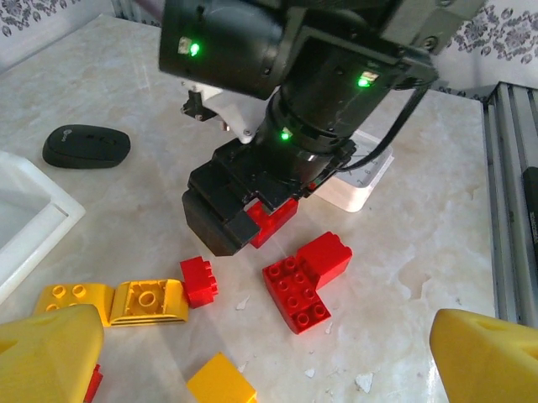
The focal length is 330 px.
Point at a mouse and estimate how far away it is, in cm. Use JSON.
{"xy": [87, 146], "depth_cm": 37.3}
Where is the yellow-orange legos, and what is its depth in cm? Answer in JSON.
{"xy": [151, 300], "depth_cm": 27.2}
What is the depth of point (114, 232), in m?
0.333
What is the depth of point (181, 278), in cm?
30.6
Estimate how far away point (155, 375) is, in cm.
25.4
